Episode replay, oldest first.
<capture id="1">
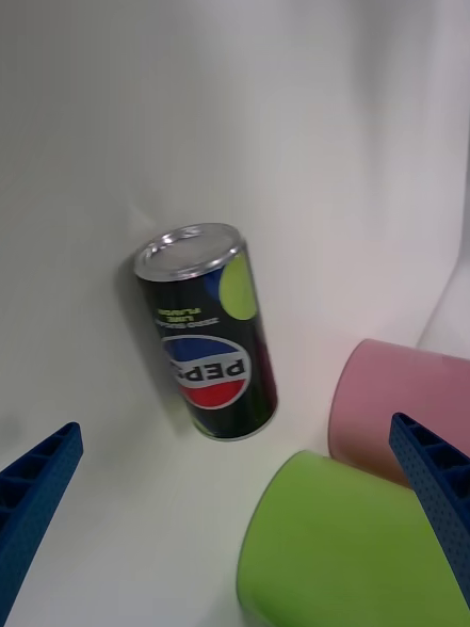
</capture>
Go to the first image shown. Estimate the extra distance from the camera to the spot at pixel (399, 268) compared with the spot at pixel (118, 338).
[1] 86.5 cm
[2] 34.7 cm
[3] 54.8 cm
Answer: [2] 34.7 cm
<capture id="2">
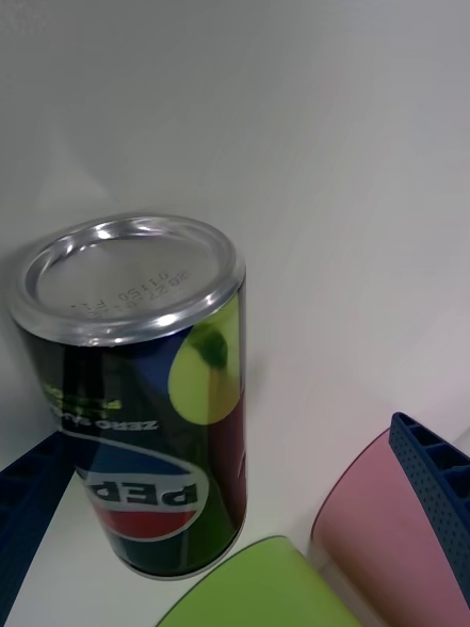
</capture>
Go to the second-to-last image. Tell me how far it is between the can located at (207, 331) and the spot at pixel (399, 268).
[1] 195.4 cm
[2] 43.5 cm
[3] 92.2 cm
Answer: [2] 43.5 cm
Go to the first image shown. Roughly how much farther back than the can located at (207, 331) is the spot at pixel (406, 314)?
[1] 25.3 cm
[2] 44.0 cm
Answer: [2] 44.0 cm
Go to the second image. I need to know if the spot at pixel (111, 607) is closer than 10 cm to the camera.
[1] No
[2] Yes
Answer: [1] No
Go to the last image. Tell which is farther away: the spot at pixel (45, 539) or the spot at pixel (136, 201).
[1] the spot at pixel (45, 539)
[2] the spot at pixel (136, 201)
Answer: [1] the spot at pixel (45, 539)
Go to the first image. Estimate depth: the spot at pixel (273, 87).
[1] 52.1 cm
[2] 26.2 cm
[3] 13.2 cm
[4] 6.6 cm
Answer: [2] 26.2 cm
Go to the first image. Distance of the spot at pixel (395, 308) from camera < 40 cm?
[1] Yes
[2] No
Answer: [2] No
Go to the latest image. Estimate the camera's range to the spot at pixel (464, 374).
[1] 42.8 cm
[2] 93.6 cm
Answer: [1] 42.8 cm
